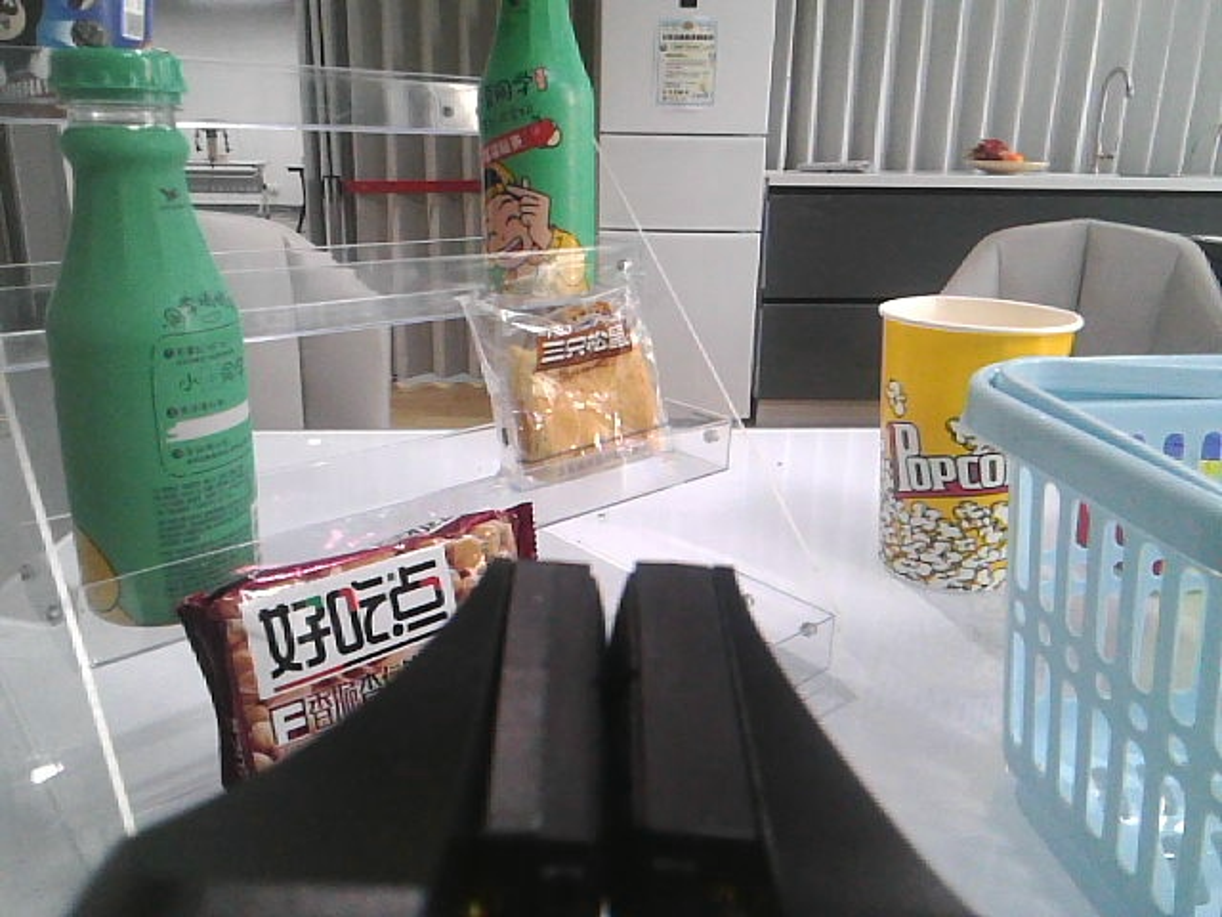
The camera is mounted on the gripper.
### So how far away from us is the bread in this picture, in centimeters? Format: JSON
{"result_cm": 48.8}

### How long is the green bottle, in centimeters? Format: JSON
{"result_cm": 19.9}

### Could you tell me how far apart the maroon snack packet seen at x=352, y=642 and the green bottle seen at x=151, y=346 really are, in centimeters? Format: JSON
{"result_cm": 12.6}

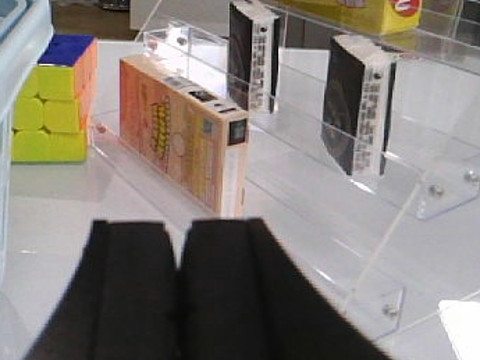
### So how far away from us is the orange box in this picture, in centimeters? Format: JSON
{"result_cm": 52.2}

### How long is the similar dark pack, in centimeters? Format: JSON
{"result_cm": 7.9}

### Could you tell me how far apart the tissue seen at x=358, y=106 and the orange box seen at x=177, y=131 really are, in centimeters? Format: JSON
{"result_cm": 15.9}

